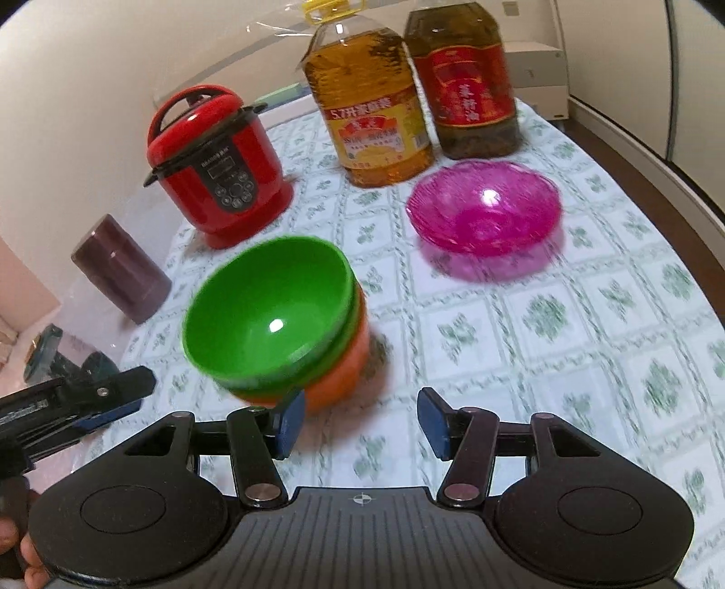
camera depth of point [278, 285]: 32.5 cm
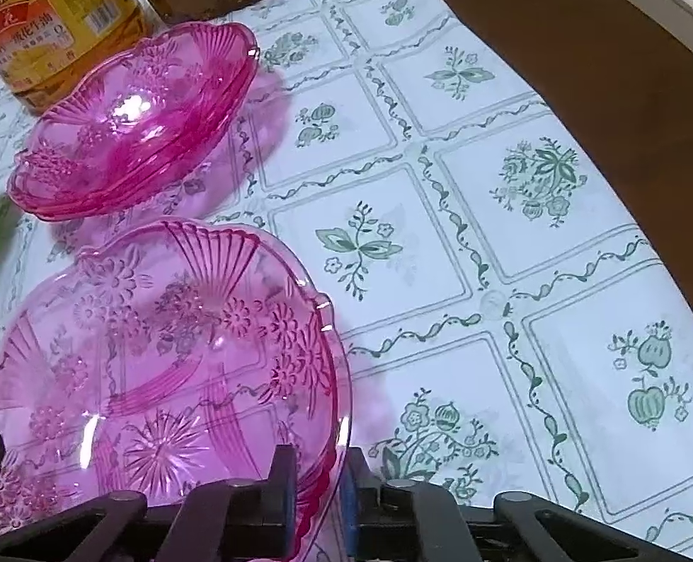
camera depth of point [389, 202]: 24.7 cm
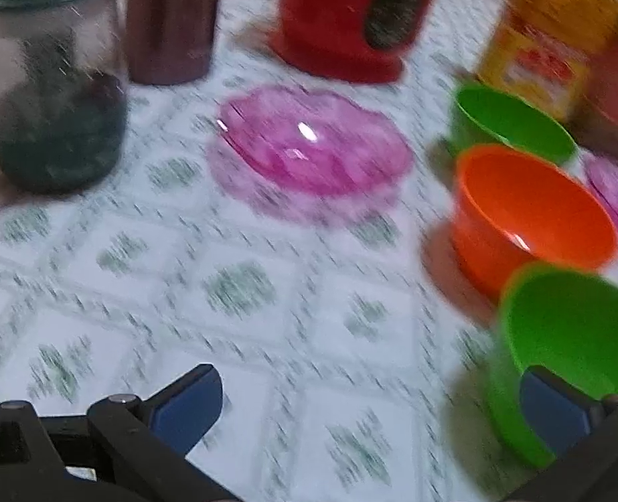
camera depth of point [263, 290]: 33.9 cm
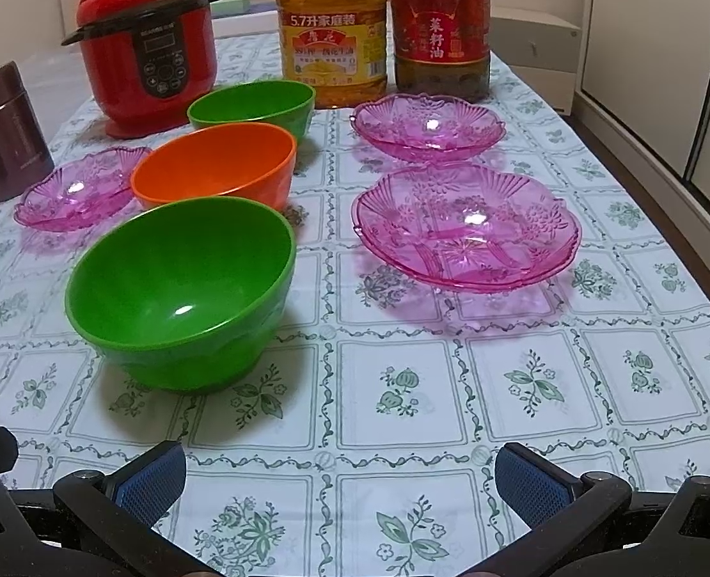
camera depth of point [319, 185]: 49.0 cm
